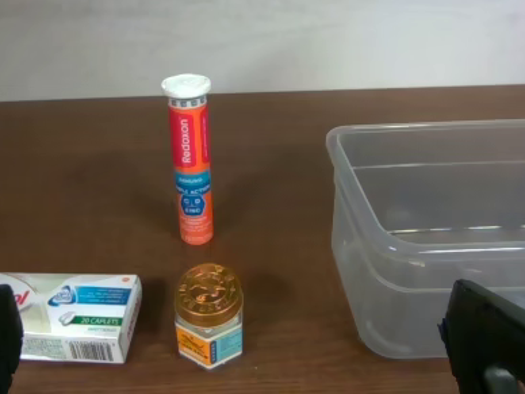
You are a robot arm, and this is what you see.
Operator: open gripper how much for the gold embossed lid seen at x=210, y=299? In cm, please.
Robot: 3.8
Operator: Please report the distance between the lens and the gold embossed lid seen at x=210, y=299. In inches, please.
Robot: 9.6
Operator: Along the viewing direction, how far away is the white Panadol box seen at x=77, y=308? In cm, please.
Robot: 26.6
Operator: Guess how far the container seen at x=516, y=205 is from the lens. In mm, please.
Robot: 353
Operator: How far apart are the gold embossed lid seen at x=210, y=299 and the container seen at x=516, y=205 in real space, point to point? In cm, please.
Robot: 26.7
